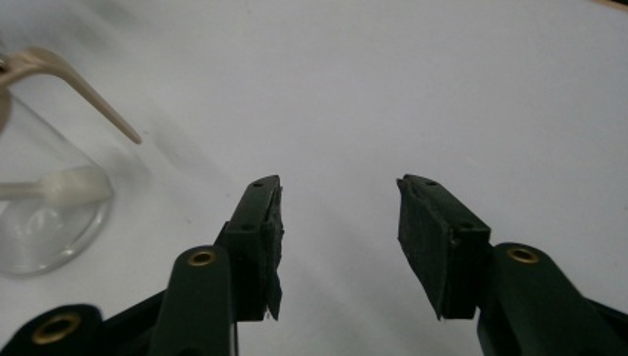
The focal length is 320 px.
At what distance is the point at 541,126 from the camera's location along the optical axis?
0.204m

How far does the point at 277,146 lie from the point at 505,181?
0.140m

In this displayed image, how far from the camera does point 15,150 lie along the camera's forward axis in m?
0.235

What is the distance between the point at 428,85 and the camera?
0.760 feet

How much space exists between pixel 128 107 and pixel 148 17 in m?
0.125

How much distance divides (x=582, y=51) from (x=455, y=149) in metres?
0.138

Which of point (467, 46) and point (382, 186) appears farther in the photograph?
point (467, 46)

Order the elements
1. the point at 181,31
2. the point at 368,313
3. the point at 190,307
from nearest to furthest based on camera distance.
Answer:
the point at 190,307 < the point at 368,313 < the point at 181,31

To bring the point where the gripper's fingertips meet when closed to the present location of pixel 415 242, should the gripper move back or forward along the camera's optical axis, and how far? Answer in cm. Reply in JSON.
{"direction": "back", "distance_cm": 2.4}

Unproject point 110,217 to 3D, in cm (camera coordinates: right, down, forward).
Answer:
(-12.5, 2.4, 19.6)

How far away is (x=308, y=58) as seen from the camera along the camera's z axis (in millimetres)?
259

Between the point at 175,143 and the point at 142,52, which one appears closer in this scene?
the point at 175,143

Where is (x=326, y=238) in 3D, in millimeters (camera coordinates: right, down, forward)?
(7, 33, 177)

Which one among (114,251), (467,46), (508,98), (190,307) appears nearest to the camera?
(190,307)

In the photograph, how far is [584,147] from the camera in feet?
0.632

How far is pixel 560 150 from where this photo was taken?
193 mm

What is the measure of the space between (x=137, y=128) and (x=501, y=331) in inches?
9.80

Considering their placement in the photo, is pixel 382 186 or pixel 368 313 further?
pixel 382 186

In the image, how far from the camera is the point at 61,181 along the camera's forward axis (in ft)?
0.676

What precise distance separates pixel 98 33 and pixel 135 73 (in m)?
0.085

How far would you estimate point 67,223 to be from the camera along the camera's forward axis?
19.7cm

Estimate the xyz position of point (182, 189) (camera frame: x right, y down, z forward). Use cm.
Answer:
(-8.2, 0.7, 20.3)

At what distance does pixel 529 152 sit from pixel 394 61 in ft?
0.375

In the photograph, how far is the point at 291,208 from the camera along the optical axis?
0.189 meters

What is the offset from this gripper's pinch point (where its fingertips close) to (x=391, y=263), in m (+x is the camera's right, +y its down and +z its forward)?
(0.032, 0.038, 0.054)

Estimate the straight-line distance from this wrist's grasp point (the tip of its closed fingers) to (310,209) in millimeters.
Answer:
76

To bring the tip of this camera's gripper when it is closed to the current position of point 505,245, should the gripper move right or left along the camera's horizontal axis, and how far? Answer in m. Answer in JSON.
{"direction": "right", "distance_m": 0.034}
